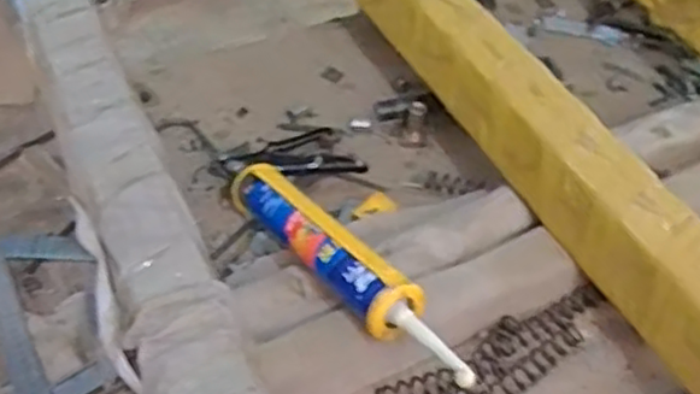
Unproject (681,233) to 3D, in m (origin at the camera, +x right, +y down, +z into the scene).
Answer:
(0.278, 0.031, 0.686)

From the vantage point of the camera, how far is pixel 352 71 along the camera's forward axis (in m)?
1.020

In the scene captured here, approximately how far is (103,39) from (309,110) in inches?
10.28

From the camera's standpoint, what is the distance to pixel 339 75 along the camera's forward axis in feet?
3.306

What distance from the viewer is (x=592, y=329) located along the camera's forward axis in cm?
75.2

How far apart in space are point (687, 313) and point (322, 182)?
15.67 inches

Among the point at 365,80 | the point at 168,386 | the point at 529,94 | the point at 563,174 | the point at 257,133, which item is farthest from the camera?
the point at 365,80

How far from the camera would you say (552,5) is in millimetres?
1148

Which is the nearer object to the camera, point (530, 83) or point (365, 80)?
point (530, 83)

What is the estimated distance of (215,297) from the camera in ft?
2.029

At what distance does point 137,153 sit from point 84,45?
0.549 ft

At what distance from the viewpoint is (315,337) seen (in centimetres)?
67.7

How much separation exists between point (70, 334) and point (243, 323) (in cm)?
15.8

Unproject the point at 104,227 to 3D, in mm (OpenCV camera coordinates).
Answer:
(-209, 26, 672)

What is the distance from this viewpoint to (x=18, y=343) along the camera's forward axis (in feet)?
2.332

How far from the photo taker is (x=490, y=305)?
0.727m

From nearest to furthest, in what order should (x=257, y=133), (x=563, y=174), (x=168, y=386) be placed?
(x=168, y=386), (x=563, y=174), (x=257, y=133)

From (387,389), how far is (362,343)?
0.071m

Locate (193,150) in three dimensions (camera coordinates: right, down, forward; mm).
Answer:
(-185, -55, 943)

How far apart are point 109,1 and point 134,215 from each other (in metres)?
1.985

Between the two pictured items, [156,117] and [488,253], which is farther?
[156,117]

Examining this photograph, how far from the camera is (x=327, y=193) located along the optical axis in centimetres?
89.2
